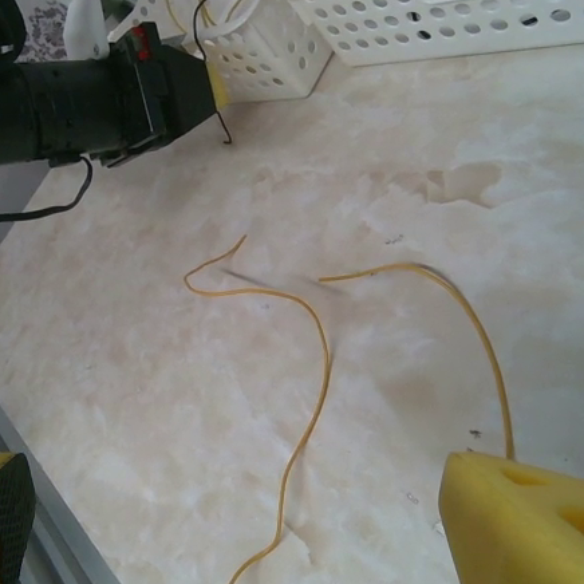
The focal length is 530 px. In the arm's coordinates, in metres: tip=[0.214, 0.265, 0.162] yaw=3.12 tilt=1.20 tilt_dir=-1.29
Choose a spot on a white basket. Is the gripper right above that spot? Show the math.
White basket: pixel (389, 7)
Going straight down, the gripper lands at: (489, 576)
Gap right in the image ≈ 0.041 m, ignoring height (the point only appears left of the landing spot because of the viewpoint)
Gap up in the image ≈ 0.276 m
Image right, in the arm's axes = (cos(yaw), sin(yaw)) = (cos(3.12), sin(3.12)) = (-1.000, 0.022)
Image up, in the arm's axes = (-sin(yaw), cos(yaw)) = (-0.022, -1.000)
Move = gap right * image right + gap up * image up = 0.041 * (-1.000, 0.022) + 0.276 * (-0.022, -1.000) = (-0.047, -0.275) m
New position = tip + move = (0.214, 0.265) + (-0.047, -0.275) = (0.167, -0.010) m
Length of the move = sqrt((-0.047)^2 + (-0.275)^2) = 0.279 m
Lined up (within 0.02 m)? 0.279 >= 0.02, so no
